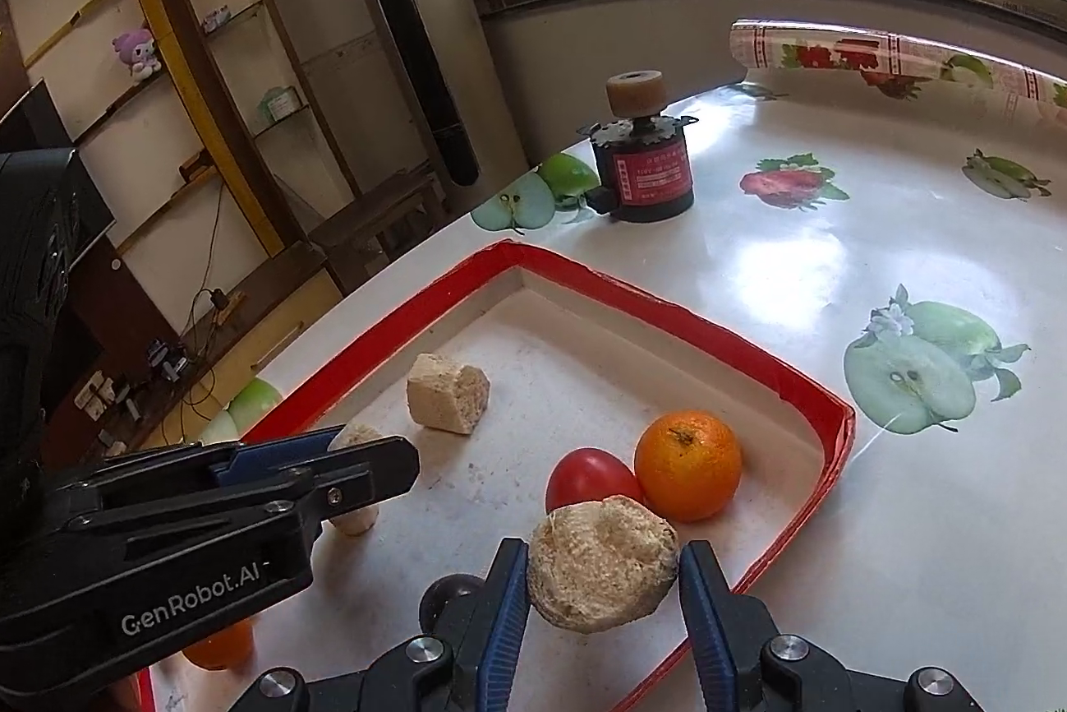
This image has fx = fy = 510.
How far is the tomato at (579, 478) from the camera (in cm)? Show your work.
True size ≈ 2.8 cm
Endpoints: (548, 481), (634, 474)
Size in the image = sqrt((634 - 548)^2 + (481 - 474)^2) = 86 px
Depth = focal length * true size / size in the image = 510 * 2.8 / 86 = 16.6 cm
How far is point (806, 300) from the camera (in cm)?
22.3
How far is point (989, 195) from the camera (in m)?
0.255
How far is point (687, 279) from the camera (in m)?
0.252
